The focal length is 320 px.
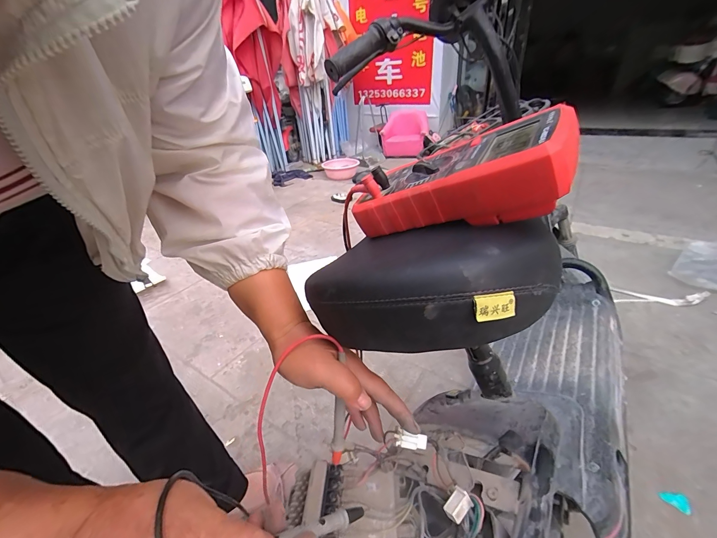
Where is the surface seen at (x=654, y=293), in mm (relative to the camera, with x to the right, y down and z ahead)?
(1241, 104, 1328)

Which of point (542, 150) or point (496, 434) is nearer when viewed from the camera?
point (542, 150)

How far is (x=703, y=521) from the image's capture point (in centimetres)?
66.1

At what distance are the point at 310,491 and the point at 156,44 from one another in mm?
384

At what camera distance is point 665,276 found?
144.5 centimetres

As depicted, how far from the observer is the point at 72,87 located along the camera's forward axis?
0.168 m

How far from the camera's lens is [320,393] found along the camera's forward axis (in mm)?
966

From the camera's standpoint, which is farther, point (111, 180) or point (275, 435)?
point (275, 435)

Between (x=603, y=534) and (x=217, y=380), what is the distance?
1.028m

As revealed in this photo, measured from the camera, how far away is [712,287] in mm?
1445

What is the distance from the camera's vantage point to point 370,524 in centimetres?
28.6

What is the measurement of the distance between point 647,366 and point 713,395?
0.153 meters

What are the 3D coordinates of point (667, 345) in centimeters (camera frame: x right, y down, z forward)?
(110.4, 27.3, 112.9)

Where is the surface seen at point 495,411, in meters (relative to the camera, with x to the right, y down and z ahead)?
(0.173, 0.181, 0.401)

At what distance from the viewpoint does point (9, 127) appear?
0.149 meters

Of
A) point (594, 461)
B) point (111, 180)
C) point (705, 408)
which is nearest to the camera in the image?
point (111, 180)

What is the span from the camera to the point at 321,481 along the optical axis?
1.035ft

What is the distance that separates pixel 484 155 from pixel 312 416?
89.0 centimetres

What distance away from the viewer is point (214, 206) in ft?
0.949

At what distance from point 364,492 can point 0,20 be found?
39.6 cm

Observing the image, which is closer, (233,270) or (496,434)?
(233,270)

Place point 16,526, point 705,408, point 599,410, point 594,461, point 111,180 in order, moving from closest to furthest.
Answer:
1. point 16,526
2. point 111,180
3. point 594,461
4. point 599,410
5. point 705,408

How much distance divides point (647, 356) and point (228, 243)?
137.7 cm
